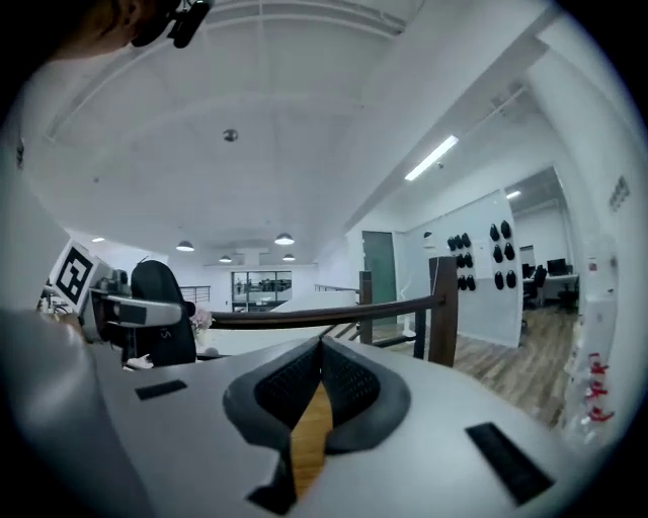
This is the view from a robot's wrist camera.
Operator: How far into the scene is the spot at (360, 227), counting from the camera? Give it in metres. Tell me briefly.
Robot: I'd estimate 3.45 m.
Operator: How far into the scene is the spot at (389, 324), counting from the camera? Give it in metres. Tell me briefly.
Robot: I'd estimate 3.34 m.
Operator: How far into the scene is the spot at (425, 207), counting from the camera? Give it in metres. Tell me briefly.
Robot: I'd estimate 2.87 m.
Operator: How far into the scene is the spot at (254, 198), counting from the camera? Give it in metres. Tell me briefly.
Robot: I'd estimate 3.63 m.
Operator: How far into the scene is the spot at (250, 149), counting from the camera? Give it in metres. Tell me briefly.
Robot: I'd estimate 2.23 m.
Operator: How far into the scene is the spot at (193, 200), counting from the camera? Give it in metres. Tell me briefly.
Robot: I'd estimate 3.17 m.
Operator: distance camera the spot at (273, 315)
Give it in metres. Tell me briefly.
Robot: It's about 0.66 m away.
